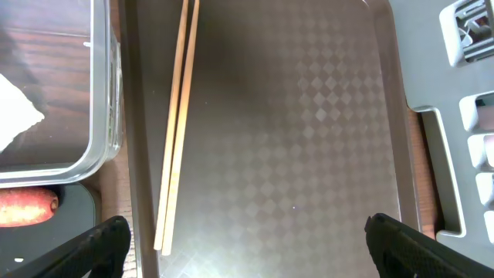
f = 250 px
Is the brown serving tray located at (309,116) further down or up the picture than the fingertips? up
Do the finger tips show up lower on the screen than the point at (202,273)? no
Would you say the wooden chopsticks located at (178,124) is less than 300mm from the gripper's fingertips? yes
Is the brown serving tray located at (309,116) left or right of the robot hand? right
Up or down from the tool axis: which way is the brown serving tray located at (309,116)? down
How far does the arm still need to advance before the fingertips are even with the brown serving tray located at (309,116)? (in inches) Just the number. 7.3
